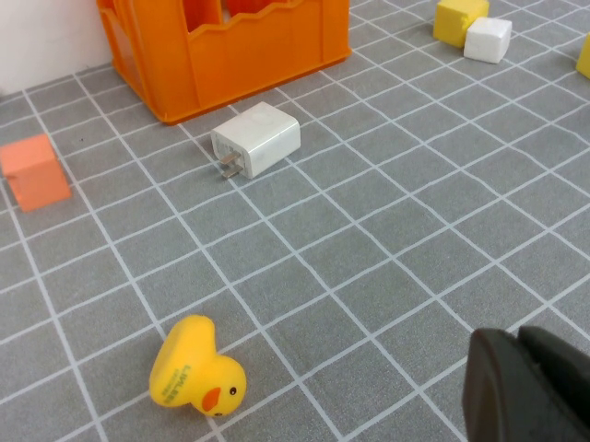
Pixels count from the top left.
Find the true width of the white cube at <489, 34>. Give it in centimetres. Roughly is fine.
4
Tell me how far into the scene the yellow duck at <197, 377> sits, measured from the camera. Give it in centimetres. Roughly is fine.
26
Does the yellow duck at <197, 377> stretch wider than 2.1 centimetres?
yes
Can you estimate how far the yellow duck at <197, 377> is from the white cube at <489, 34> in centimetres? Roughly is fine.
42
